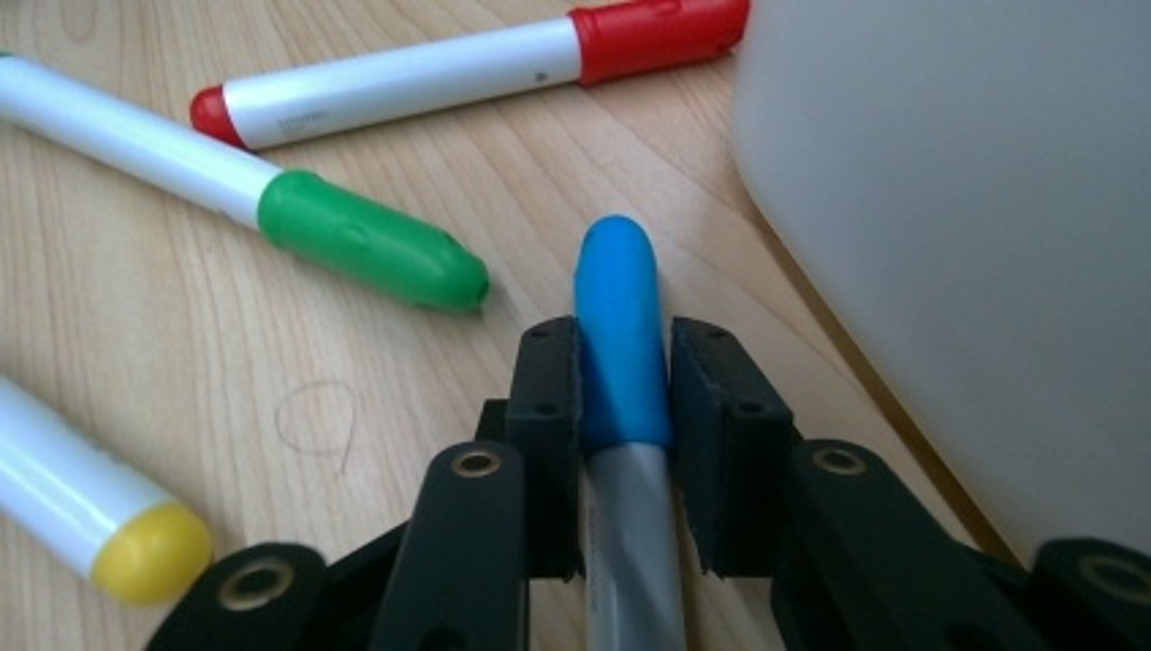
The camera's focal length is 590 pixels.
distance the red-capped marker at pixel column 462, row 69 to the white bin at pixel column 978, row 231: 0.109 m.
the green-capped marker at pixel column 367, row 242 overall length: 0.048 m.
the wooden table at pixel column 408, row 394 to the yellow-capped marker at pixel column 101, row 522 dist: 0.049 m.
